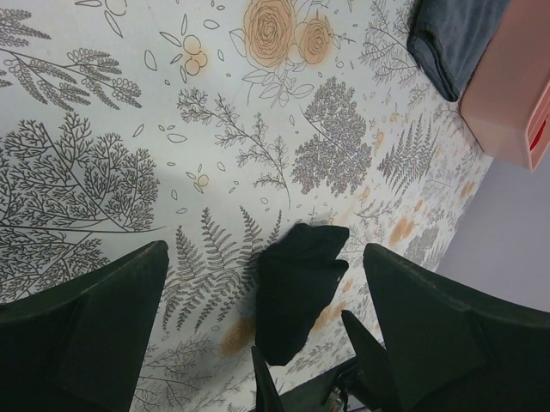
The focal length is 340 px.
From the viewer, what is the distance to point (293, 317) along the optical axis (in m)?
0.28

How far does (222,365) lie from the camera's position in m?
0.29

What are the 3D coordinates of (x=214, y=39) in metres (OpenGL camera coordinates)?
(-0.027, 0.084, -0.166)

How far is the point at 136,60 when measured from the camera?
0.14 meters

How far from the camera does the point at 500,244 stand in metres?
0.73

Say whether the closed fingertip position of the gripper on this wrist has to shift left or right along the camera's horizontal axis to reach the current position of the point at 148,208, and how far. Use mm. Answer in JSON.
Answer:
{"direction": "left", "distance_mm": 62}

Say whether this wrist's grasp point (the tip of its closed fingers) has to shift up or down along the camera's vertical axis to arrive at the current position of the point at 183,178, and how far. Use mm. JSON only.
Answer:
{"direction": "up", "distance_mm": 35}

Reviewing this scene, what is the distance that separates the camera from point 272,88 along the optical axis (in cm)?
20.5

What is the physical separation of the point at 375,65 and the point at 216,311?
0.23m

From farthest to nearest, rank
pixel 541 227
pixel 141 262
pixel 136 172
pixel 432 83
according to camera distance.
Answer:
pixel 541 227 → pixel 432 83 → pixel 136 172 → pixel 141 262

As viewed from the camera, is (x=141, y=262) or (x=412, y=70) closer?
(x=141, y=262)

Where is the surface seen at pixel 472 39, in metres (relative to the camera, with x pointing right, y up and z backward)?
(0.216, 0.180, -0.352)

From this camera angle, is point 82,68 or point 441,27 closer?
point 82,68

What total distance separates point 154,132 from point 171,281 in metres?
0.10

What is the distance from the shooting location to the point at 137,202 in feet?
0.56

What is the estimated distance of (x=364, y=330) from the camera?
0.25 m

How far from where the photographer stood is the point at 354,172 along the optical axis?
1.042 ft

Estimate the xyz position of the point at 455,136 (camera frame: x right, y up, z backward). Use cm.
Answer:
(27.1, 10.6, -48.4)

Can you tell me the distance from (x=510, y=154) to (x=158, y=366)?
0.60 m

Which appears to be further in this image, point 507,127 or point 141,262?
point 507,127

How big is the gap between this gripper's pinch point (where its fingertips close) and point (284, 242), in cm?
12.7

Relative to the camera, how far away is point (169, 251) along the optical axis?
20.1 centimetres

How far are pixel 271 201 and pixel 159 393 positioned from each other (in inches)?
6.53

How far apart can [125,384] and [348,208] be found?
10.64 inches

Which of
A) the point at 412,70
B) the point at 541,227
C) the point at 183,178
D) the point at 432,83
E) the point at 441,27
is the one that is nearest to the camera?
the point at 183,178

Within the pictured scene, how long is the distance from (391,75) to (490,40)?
233 mm

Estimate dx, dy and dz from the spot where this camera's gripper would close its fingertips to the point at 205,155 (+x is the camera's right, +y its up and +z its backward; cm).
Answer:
(-3.4, 4.8, -4.1)
